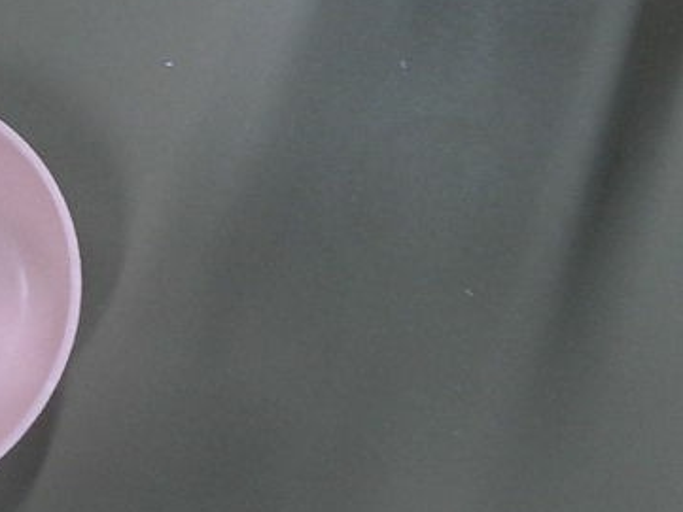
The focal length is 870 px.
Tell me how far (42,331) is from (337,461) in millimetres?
114

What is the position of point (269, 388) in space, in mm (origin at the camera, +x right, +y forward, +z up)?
(-26, 320, -48)

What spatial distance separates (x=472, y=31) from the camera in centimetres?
34.7

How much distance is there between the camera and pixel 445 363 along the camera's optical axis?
12.84 inches

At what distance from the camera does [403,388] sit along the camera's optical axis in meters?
0.324

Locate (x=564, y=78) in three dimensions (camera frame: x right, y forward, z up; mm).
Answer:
(87, 347, 69)

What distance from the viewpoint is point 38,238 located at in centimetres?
30.2

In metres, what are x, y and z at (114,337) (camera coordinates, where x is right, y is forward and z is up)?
(-0.084, 0.319, -0.030)

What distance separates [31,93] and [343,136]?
0.123 metres

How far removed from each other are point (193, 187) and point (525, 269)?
128 mm

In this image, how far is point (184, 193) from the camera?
32.9 cm

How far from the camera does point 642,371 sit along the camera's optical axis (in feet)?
1.086

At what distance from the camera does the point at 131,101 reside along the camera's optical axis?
1.093ft

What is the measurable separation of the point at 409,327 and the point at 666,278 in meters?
0.098

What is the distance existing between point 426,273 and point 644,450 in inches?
3.89

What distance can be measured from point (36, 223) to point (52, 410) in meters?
0.069

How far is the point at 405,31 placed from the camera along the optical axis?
0.345m

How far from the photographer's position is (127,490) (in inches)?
12.23
